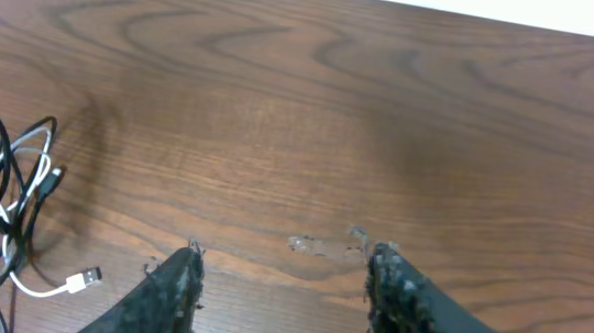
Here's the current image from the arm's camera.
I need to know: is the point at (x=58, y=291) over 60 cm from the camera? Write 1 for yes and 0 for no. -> 0
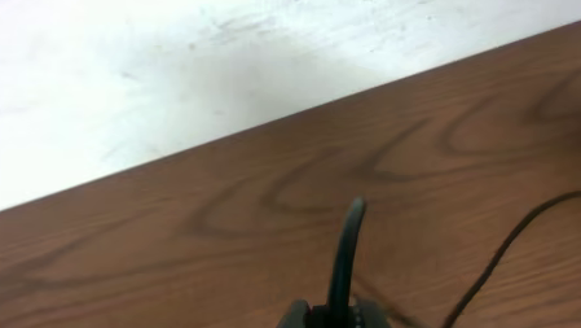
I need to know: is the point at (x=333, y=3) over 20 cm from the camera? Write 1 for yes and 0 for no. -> 1
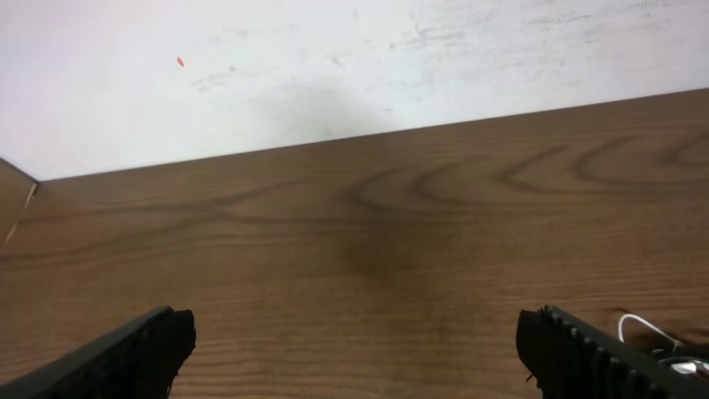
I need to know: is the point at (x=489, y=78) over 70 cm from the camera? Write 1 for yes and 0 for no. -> 0
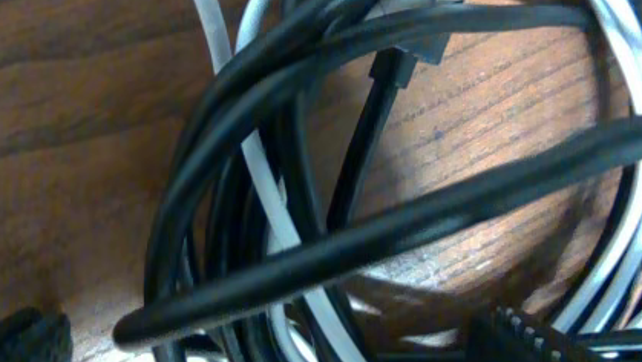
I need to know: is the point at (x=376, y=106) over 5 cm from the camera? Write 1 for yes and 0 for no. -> 1
